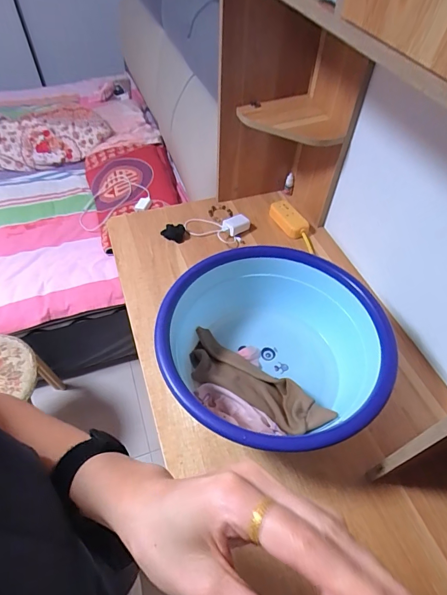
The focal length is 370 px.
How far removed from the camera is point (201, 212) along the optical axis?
103.7 centimetres

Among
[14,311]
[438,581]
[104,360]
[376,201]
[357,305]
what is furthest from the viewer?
[104,360]

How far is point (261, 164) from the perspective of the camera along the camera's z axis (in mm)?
1000

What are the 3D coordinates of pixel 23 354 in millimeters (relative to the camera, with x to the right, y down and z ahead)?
(-581, 166, 1055)

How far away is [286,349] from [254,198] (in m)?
0.496

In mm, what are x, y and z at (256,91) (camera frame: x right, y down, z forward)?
(73, -461, 837)

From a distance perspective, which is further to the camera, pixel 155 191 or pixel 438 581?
pixel 155 191

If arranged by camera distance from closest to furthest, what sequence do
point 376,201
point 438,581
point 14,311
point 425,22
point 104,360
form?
point 425,22
point 438,581
point 376,201
point 14,311
point 104,360

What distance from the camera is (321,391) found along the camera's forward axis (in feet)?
2.329

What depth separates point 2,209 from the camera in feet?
5.250

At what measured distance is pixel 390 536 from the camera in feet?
1.785

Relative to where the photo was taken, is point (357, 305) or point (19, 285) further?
point (19, 285)

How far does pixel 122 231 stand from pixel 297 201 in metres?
0.500

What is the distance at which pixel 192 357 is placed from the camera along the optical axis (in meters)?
0.705

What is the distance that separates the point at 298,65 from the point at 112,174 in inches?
37.95

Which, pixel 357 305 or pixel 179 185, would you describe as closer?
pixel 357 305

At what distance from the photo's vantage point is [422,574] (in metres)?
0.515

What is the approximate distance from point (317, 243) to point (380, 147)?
288 millimetres

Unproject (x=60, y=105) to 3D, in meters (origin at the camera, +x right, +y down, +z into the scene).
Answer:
(-0.826, -0.972, 1.890)

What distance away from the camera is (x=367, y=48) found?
38.6 cm

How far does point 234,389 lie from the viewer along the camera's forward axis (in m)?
0.644

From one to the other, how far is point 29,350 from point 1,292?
1.063 feet

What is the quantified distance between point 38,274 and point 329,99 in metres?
1.081
